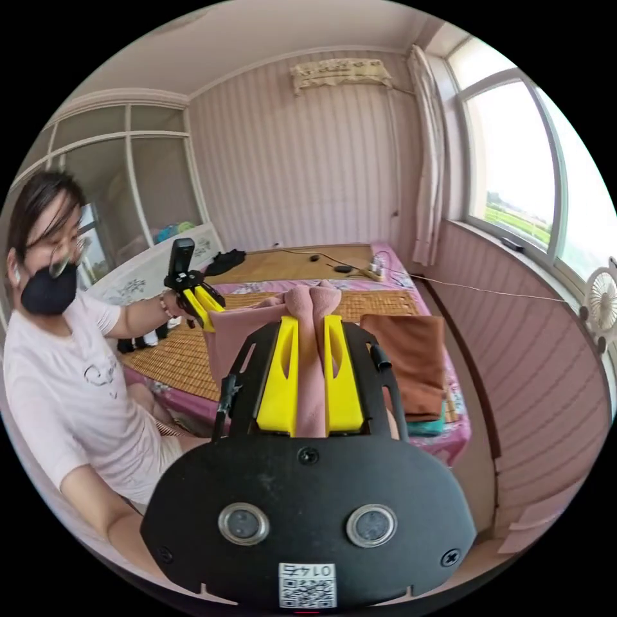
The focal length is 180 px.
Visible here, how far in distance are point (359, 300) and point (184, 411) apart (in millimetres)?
1115

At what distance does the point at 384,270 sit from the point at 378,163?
114.9 cm

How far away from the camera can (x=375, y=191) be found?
5.032ft

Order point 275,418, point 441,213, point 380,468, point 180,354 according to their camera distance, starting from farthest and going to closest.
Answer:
1. point 441,213
2. point 180,354
3. point 275,418
4. point 380,468

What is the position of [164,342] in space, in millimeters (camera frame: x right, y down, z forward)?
(-985, 192, 969)

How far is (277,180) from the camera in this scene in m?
1.63

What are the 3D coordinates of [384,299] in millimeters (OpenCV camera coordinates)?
(440, -82, 1017)

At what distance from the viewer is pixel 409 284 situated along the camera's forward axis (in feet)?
3.62

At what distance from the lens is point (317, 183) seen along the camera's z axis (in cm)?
159.4

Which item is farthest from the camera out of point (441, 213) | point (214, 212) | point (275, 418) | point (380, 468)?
point (214, 212)

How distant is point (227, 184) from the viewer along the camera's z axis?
1.69 metres

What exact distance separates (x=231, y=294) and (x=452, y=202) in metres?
2.06

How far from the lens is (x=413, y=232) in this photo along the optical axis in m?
1.69

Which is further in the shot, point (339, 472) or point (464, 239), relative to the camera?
point (464, 239)

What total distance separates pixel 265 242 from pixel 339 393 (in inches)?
90.68

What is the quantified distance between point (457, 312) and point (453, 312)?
66mm

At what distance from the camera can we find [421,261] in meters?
1.61

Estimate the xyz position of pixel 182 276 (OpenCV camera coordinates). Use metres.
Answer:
(-0.279, -0.080, 0.329)

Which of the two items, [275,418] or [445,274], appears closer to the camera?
[275,418]

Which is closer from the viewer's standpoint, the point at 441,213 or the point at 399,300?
the point at 399,300

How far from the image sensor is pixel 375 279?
1.21m

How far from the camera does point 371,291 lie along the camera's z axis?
1.10 m

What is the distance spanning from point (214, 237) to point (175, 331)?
153.4 cm
